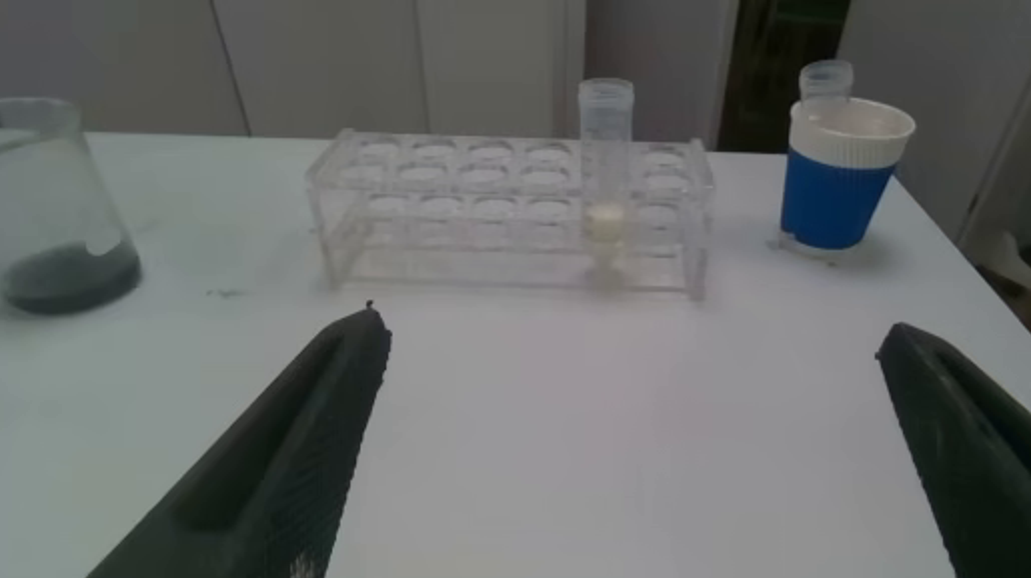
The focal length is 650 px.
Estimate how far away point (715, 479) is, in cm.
30.1
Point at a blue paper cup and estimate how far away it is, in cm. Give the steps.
Position in the image: (849, 143)
Edge pixels: (840, 252), (854, 99)
Apparent size = √((854 - 840)² + (252 - 99)²) = 154 px
Real size ≈ 10.0 cm
Distance from the camera = focal length · real size / apparent size = 650 · 10.0 / 154 = 42.2 cm
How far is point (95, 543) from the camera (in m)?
0.27
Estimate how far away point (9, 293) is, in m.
0.37
